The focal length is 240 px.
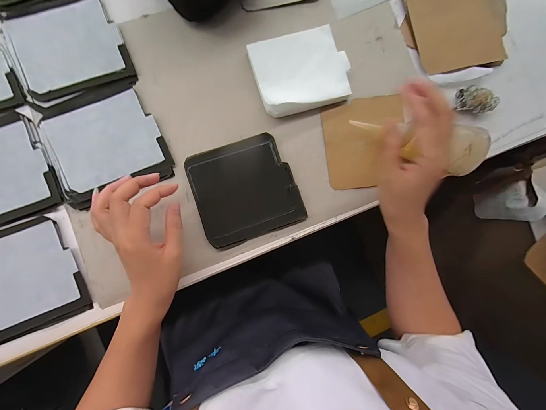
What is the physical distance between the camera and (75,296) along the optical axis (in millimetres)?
303

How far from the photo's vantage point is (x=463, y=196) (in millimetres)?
487

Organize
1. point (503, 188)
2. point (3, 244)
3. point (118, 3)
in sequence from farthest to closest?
point (503, 188) > point (118, 3) > point (3, 244)

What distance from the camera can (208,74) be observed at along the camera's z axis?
1.135 ft

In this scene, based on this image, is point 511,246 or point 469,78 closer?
point 469,78

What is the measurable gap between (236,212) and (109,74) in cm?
25.7

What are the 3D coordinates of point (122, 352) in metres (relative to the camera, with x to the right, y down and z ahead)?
(-0.177, 0.172, 0.278)

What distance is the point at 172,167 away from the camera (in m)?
0.329

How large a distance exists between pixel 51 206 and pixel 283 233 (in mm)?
308

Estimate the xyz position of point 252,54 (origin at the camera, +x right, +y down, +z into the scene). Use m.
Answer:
(-0.028, -0.211, 0.333)

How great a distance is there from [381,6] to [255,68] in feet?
0.743

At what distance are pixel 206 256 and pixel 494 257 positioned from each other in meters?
0.559

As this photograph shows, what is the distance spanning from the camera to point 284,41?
0.337m

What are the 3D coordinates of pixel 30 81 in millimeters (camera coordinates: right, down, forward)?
(-324, -166, 317)

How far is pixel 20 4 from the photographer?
1.050ft

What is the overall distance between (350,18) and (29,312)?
60.0 centimetres

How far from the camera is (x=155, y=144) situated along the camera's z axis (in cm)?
32.5

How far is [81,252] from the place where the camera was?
1.027 ft

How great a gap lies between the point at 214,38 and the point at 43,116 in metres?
0.258

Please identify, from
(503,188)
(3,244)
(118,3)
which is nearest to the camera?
(3,244)

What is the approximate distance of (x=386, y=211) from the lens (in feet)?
0.932

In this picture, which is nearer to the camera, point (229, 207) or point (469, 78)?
point (229, 207)

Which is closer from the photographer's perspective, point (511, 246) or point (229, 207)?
point (229, 207)
